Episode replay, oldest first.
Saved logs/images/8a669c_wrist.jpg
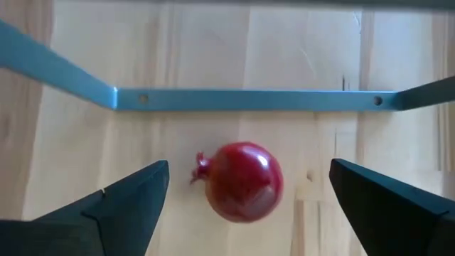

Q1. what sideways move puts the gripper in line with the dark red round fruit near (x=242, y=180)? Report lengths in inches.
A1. Left by 0.2 inches

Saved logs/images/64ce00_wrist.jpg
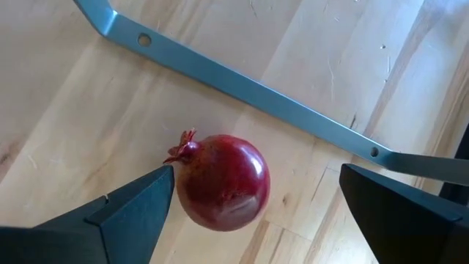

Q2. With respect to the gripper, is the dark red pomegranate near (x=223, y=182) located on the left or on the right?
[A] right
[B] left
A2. [B]

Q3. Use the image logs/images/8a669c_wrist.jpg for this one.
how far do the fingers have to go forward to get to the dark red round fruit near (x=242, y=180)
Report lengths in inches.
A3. 0.3 inches

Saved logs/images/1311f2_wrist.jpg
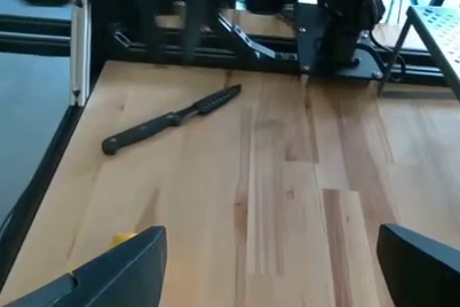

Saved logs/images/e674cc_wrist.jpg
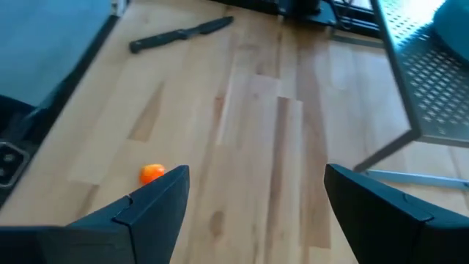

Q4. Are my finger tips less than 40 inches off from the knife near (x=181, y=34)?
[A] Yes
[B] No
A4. [A]

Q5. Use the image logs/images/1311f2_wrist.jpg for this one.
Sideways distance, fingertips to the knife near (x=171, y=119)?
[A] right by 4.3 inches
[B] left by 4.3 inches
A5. [B]

